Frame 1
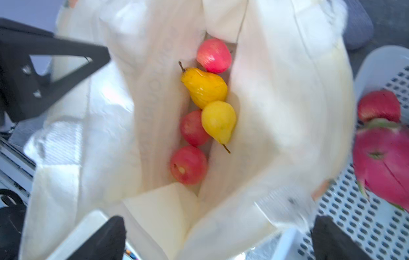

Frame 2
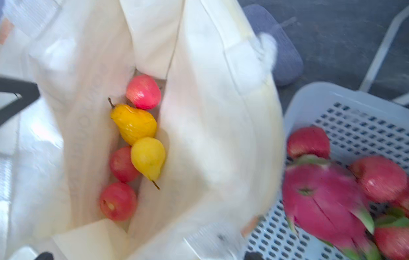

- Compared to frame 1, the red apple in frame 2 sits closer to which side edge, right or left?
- left
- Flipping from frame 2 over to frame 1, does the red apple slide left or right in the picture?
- right
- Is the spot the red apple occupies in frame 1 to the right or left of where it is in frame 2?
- right
